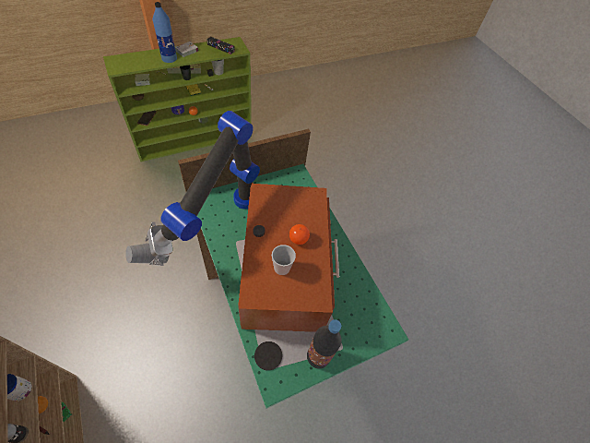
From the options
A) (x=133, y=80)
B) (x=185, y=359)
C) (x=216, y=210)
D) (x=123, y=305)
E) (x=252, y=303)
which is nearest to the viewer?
(x=252, y=303)

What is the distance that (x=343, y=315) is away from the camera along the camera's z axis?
124.2cm

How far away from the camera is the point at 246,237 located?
1.168m

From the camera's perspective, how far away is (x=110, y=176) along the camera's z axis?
2.491 meters

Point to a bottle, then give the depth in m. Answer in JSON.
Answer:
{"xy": [324, 344], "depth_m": 0.968}

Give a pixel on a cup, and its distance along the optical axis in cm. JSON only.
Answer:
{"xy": [283, 257], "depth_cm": 111.3}

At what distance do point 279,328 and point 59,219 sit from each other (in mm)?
1836

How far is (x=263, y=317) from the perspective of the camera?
43.07 inches

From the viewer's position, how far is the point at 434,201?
103.09 inches

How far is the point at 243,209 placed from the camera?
1450mm

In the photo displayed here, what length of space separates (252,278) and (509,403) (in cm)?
166.8

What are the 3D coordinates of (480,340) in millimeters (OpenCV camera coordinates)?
(1059, 675, 2065)

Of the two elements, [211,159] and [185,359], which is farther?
[185,359]

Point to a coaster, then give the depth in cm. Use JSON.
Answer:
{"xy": [268, 355], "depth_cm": 114.0}

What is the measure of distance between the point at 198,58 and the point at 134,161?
88.9 cm

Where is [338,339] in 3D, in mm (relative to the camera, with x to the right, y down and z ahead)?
(118, 317, 977)

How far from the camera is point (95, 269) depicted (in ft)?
6.903

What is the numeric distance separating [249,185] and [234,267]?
0.311 meters

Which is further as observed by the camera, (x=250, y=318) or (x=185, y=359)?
(x=185, y=359)

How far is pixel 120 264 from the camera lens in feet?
7.001
